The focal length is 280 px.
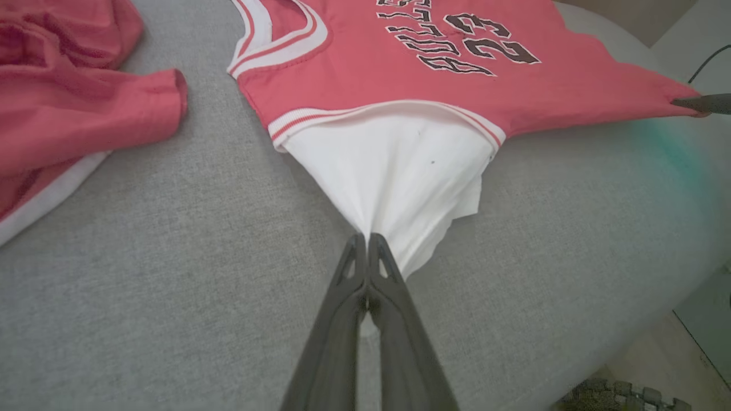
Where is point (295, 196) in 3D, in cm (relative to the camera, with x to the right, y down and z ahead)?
(-4.1, -1.3, 16.3)

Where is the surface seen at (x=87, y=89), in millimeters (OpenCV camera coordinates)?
(-152, -71, 145)

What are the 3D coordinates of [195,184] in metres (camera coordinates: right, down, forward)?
(-0.094, -0.019, 0.153)

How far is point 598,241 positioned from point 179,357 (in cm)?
28.4

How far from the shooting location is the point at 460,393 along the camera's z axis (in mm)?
147

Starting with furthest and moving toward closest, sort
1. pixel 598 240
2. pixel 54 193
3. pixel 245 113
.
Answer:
1. pixel 598 240
2. pixel 245 113
3. pixel 54 193

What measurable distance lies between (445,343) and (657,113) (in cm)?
30.4

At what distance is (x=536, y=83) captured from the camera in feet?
0.819

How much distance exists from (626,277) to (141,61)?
1.292ft

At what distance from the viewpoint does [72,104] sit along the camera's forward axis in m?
0.138

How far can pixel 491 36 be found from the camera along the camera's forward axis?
290mm

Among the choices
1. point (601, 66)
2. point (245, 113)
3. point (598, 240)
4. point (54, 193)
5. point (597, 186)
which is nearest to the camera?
point (54, 193)

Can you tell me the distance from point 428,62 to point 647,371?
755 millimetres

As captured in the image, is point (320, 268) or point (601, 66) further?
point (601, 66)

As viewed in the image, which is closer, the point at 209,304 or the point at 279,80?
the point at 209,304

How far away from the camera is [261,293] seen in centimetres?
13.9

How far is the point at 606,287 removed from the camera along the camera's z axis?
0.668 feet

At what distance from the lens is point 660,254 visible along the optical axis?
0.771ft

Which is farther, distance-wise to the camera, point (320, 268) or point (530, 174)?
point (530, 174)

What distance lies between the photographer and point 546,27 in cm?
33.5

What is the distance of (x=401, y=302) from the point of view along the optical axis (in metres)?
0.075

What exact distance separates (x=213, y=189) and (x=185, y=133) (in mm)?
43

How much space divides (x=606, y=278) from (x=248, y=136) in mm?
276
